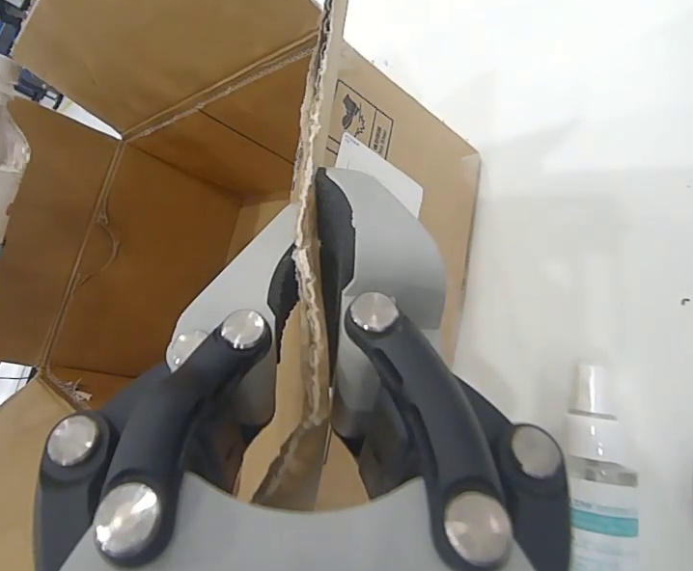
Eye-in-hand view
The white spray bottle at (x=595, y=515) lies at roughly 219 mm from the camera.
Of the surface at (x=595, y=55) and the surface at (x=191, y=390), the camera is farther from the surface at (x=595, y=55).
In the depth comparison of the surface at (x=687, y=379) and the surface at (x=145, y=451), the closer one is the surface at (x=145, y=451).
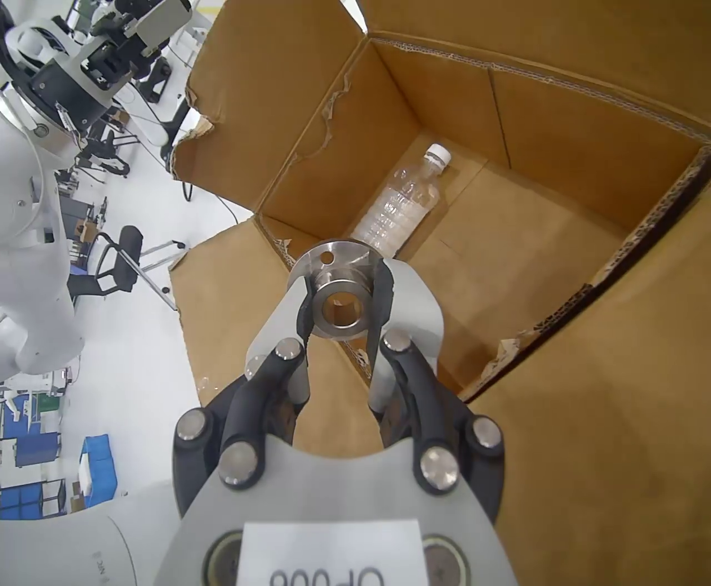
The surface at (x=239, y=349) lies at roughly 234 mm from the camera.
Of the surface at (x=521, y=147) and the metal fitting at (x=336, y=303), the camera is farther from the surface at (x=521, y=147).
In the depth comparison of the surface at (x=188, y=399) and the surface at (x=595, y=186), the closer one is the surface at (x=595, y=186).
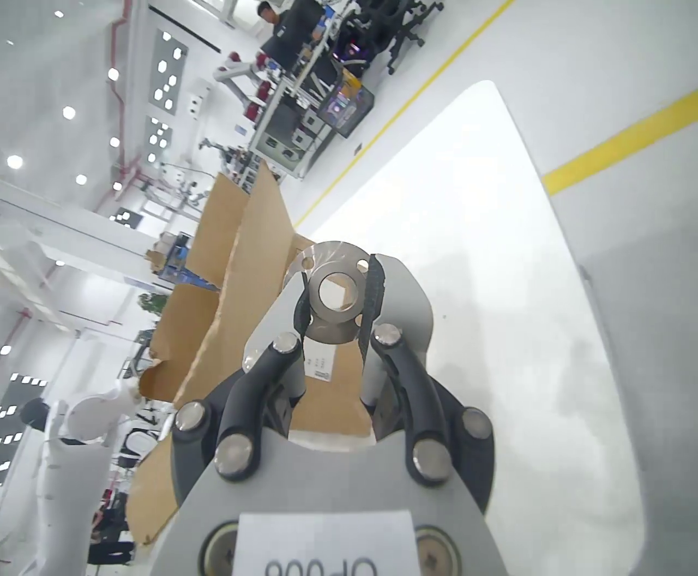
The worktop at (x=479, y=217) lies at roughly 305 mm from the camera.
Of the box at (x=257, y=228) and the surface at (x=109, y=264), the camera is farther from the surface at (x=109, y=264).
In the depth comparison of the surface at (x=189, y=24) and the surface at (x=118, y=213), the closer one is the surface at (x=189, y=24).
